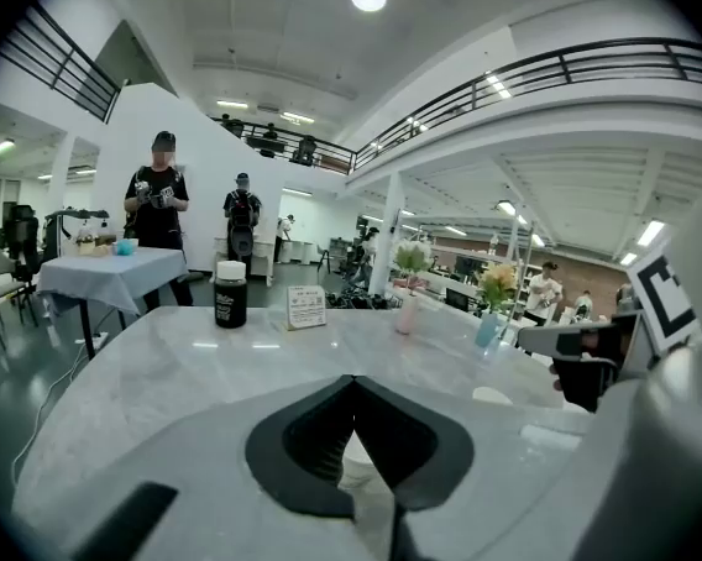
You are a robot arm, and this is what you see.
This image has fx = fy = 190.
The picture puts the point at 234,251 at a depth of 2.5 m.
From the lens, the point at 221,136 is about 2.3 m away.
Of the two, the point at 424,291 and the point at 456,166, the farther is the point at 424,291.
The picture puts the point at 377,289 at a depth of 3.3 m.
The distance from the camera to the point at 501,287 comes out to 0.5 m.
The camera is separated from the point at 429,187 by 3.6 m.
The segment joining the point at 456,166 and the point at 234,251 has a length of 3.5 m.
